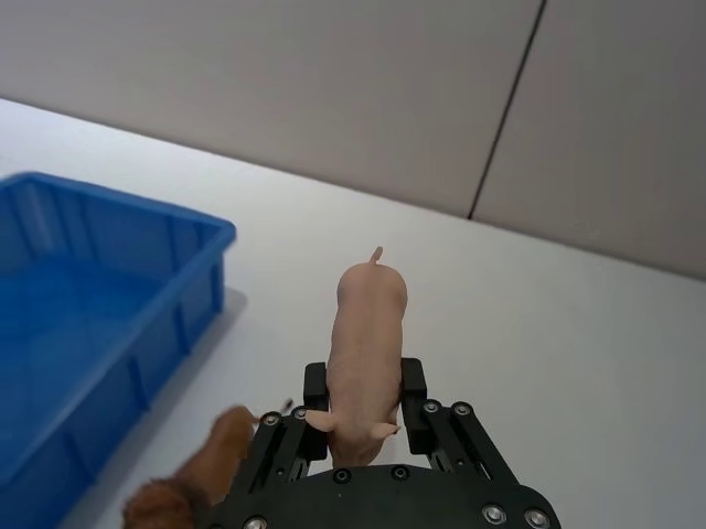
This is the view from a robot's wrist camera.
Between the pale pink pig-like toy doll at (370, 320) and the point at (93, 335), the object deeper in the scene is the point at (93, 335).
Between the point at (575, 479) and the point at (590, 131), the object deeper in the scene is the point at (590, 131).
Between the point at (134, 370) and the point at (209, 224), the object deeper in the scene is the point at (209, 224).
From the lens, the point at (426, 150) is about 508 millimeters away.
The point at (527, 229) is at a depth of 528 millimeters.
Measured in 3D, the distance from the point at (575, 479) to the pale pink pig-like toy doll at (370, 320) is 205 millimeters.
